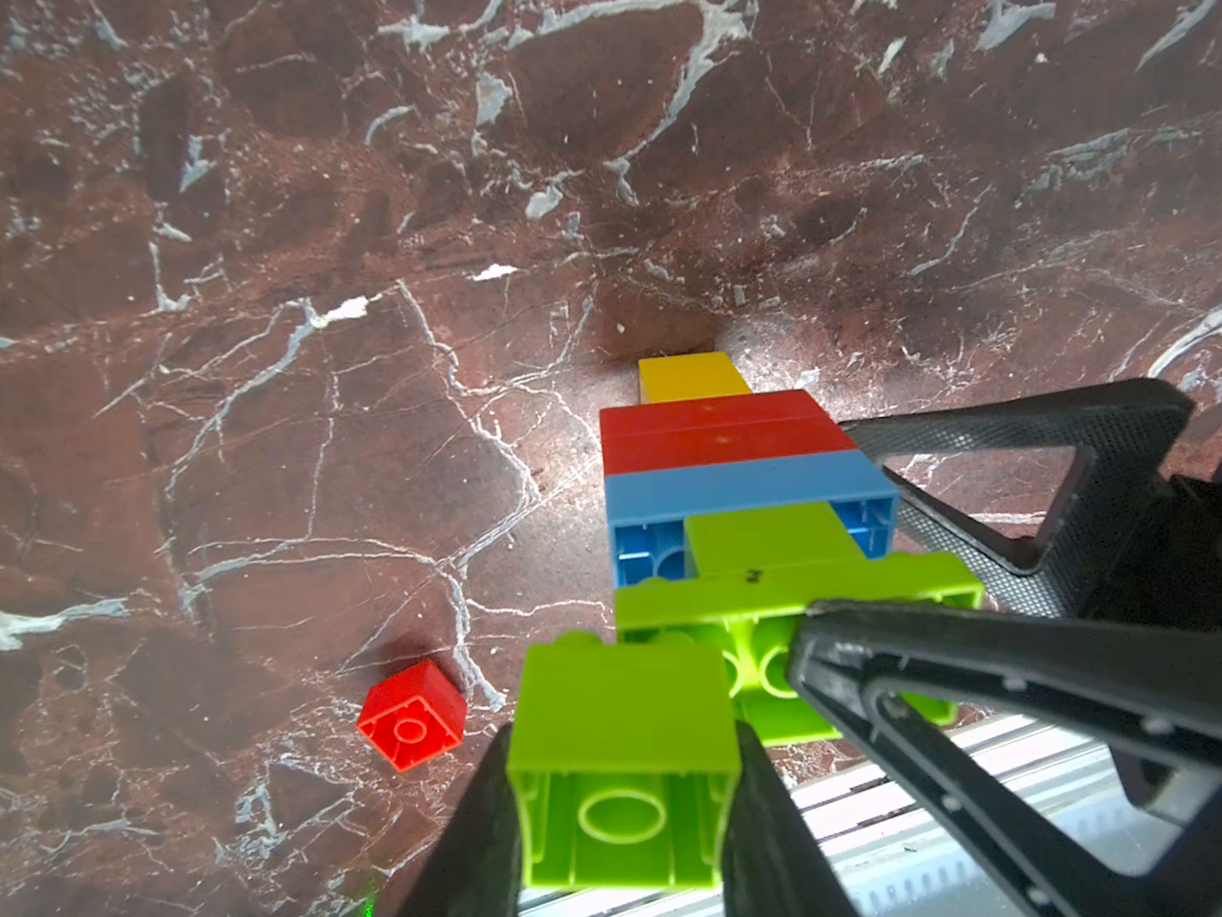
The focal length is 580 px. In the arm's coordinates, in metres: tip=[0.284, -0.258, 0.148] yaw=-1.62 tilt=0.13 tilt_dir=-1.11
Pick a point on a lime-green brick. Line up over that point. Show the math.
Lime-green brick: at (625, 708)
Where the gripper would land: (625, 746)
Offset right in the picture ≈ -0.001 m
Offset up in the picture ≈ 0.015 m
Picture right, in the arm's axes = (cos(yaw), sin(yaw)) = (cos(-1.62), sin(-1.62)) = (-0.049, -0.999)
Picture up, in the arm's axes = (-sin(yaw), cos(yaw)) = (0.999, -0.049)
Move = offset right × picture right + offset up × picture up = -0.001 × (-0.049, -0.999) + 0.015 × (0.999, -0.049) = (0.015, 0.000) m
Target = tip + move = (0.284, -0.258) + (0.015, 0.000) = (0.299, -0.258) m
Length of the move = √(0.015² + 0.000²) = 0.015 m
Lined up already (within 0.02 m)? 0.015 < 0.02, so yes
